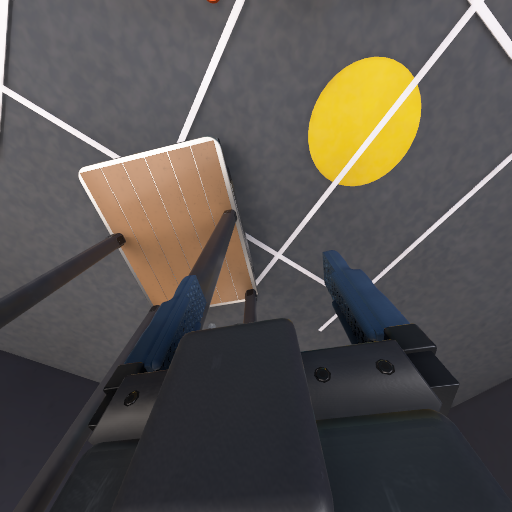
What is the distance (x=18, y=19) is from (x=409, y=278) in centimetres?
197.3

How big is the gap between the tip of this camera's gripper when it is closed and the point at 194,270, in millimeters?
288

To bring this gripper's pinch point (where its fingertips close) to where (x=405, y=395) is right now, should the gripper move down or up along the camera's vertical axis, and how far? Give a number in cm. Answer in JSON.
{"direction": "down", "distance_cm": 1.8}

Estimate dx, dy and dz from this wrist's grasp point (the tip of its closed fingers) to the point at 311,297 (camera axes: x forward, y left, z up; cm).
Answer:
(106.4, -32.9, -23.1)

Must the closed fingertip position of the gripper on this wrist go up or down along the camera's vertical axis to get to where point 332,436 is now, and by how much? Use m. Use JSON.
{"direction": "down", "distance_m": 0.024}

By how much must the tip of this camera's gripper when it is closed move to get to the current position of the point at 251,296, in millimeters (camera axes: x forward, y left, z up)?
(814, 25, -175)

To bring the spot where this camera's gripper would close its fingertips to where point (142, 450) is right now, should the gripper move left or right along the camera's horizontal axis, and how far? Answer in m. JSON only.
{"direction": "left", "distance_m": 0.022}

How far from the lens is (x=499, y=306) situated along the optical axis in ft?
4.075

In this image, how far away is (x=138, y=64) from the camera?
2.444ft

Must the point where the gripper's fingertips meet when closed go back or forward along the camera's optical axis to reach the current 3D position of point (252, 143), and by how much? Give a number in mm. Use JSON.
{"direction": "forward", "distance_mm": 700}

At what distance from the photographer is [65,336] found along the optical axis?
1387mm

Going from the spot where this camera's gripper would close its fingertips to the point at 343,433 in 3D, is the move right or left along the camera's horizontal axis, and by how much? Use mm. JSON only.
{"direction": "right", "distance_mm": 17}

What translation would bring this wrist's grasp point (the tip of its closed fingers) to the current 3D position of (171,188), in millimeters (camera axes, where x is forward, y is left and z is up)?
(649, 338, 284)

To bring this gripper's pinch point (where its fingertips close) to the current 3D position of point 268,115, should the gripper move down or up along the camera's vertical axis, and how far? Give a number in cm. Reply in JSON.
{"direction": "up", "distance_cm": 57.7}

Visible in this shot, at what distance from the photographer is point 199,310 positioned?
149mm

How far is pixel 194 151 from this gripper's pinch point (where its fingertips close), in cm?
74.8

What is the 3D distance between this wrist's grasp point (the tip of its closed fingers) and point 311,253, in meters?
0.976

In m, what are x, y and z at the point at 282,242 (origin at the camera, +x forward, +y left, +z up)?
(1.061, -0.138, 0.070)

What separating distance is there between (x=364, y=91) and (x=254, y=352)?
1050mm

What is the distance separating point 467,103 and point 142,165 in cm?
127.1
